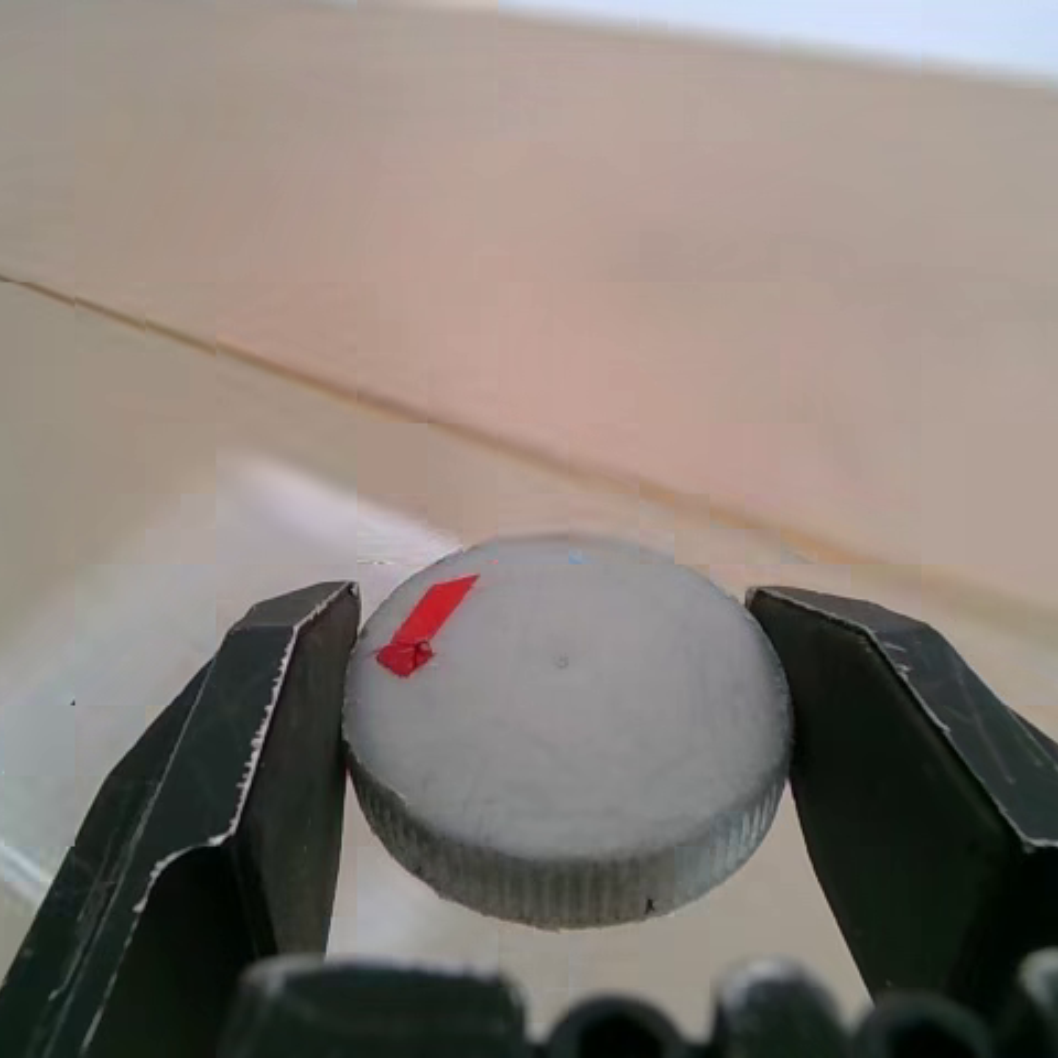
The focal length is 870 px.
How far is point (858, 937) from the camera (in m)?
0.077
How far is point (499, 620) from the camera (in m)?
0.096
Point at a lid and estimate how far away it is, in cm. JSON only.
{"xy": [565, 724], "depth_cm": 8.4}
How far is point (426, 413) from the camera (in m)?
0.321
